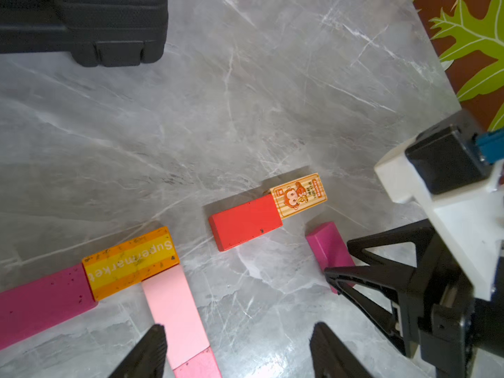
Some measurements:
The wooden monkey block at (300, 194): still ahead of the fingertips after they advance 0.08 m in the direction they face?
Yes

The orange-yellow block at (132, 261): still ahead of the fingertips after they advance 0.03 m in the direction they face?
Yes

The magenta block at (25, 312): still ahead of the fingertips after they advance 0.02 m in the direction they face?
Yes

The red block at (245, 221): still ahead of the fingertips after they advance 0.07 m in the direction they face?
Yes

how far left or right do the fingers have to go to be in line with the orange-yellow block at (132, 261)
Reply in plain English.
The off-center distance of the orange-yellow block at (132, 261) from the gripper centerline is 0.073 m to the left.

Compute the lateral displacement of the wooden monkey block at (300, 194) from the center of the fingertips. Reply in plain English.
For the fingers to line up with the wooden monkey block at (300, 194), the hand should shift 0.060 m to the right.

